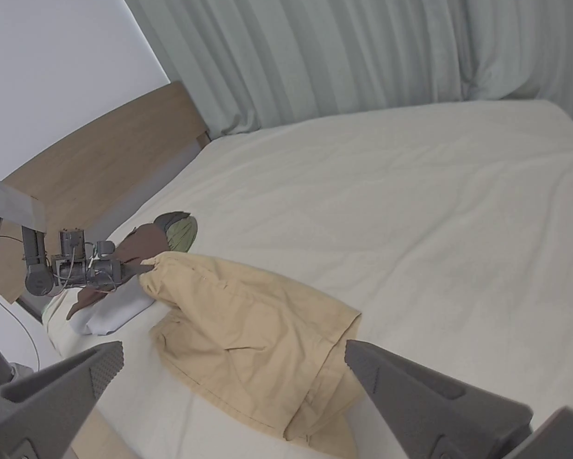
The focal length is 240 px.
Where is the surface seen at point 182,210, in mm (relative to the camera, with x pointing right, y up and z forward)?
(-364, 65, 786)

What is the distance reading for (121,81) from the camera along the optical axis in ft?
3.28

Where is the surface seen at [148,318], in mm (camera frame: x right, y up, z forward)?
(-325, -221, 496)

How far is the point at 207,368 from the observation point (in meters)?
0.37

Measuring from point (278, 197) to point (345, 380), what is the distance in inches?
21.21

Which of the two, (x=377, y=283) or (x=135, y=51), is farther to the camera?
(x=135, y=51)

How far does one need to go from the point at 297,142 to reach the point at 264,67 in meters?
0.53

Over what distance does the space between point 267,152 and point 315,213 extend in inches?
21.75

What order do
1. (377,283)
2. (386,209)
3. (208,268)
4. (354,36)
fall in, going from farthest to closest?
1. (354,36)
2. (386,209)
3. (208,268)
4. (377,283)

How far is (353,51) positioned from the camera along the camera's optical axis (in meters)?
0.97

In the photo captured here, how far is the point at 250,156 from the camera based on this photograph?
1081 mm

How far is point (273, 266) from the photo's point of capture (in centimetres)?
52.5

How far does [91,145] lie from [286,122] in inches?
42.05

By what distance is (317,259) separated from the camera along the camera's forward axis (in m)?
0.51

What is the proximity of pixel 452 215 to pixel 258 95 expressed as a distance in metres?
1.20

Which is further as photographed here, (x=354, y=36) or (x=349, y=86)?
(x=349, y=86)

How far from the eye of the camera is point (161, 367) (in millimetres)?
389

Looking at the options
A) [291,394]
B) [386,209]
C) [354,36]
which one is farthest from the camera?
[354,36]

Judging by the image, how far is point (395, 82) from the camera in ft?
3.39

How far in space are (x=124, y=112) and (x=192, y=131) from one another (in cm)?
47.5

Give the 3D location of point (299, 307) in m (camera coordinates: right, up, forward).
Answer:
(0.024, -0.126, 0.386)

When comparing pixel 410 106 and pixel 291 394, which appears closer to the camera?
pixel 291 394

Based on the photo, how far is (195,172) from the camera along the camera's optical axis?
114.2cm
